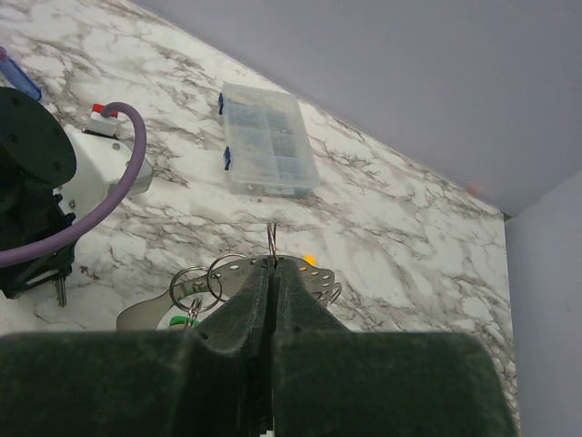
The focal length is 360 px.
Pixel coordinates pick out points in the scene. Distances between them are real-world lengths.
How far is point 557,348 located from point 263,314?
0.607 m

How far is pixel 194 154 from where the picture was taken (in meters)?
0.535

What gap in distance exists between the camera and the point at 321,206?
56.9cm

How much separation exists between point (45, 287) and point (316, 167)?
37.7 centimetres

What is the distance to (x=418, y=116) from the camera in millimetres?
672

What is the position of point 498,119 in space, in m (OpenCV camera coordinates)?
(0.365, -0.180, 0.628)

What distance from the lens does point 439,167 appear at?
73.7 centimetres

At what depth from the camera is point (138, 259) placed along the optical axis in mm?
418

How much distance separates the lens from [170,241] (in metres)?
0.445

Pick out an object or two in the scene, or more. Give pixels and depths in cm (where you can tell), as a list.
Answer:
- thin wire keyring [271,238]
- key [59,291]: 36.8 cm

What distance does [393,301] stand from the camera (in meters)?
0.517

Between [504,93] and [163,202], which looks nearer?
[163,202]

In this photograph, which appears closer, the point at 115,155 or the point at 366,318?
the point at 115,155

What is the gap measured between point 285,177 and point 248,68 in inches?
12.32

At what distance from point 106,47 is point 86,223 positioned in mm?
534

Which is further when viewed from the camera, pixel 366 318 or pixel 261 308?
pixel 366 318

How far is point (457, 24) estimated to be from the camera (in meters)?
0.544

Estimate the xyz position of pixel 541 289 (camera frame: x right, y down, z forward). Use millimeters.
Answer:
(419, 115, 595)
